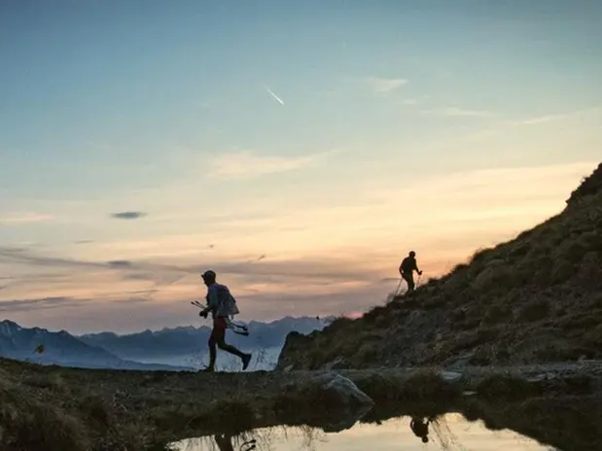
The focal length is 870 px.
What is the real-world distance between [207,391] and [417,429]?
197 inches

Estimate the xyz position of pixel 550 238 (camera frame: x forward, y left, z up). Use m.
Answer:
(39.44, -11.27, -0.59)

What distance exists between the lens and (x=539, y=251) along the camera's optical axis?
127 ft

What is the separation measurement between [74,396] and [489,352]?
1659 centimetres

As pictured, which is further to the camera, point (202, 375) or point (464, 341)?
point (464, 341)

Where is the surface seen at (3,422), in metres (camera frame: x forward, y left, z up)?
(12.44, 4.23, -2.80)

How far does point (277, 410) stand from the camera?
17.6 meters

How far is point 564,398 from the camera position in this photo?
17847 millimetres

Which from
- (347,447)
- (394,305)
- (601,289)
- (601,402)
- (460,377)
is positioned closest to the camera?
(347,447)

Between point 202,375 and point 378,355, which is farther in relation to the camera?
point 378,355

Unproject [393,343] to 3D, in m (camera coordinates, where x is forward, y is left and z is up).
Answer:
(36.03, -3.81, -4.87)

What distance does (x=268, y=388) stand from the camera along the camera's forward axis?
1864 cm

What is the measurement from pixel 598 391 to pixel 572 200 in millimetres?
36247

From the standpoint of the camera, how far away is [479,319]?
33879mm

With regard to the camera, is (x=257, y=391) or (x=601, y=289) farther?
(x=601, y=289)

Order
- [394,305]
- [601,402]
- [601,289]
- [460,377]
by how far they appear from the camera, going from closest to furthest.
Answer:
1. [601,402]
2. [460,377]
3. [601,289]
4. [394,305]

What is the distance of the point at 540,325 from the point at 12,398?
20299mm

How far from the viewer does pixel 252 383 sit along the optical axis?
62.4ft

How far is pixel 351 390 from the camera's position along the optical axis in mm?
18641

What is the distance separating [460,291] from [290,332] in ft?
39.5

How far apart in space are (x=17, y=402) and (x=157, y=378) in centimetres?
638

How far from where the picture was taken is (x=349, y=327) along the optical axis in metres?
43.4

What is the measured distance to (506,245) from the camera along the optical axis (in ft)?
152
